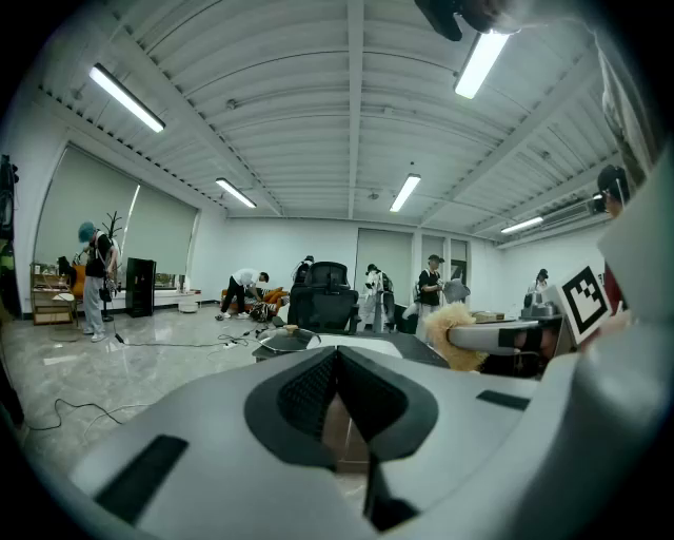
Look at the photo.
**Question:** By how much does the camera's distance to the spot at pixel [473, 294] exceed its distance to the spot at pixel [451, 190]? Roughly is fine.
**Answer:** about 1.3 m

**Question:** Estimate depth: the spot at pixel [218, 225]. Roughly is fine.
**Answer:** about 3.9 m

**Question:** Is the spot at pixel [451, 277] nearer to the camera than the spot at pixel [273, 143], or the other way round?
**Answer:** the spot at pixel [273, 143]

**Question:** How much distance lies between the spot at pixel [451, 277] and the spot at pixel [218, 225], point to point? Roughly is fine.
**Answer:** about 7.0 m

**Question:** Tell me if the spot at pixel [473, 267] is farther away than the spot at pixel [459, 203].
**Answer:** yes

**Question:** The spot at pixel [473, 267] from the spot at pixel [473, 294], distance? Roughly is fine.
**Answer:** about 0.8 m

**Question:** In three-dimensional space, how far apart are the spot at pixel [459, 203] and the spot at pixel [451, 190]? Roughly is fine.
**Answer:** about 0.3 m

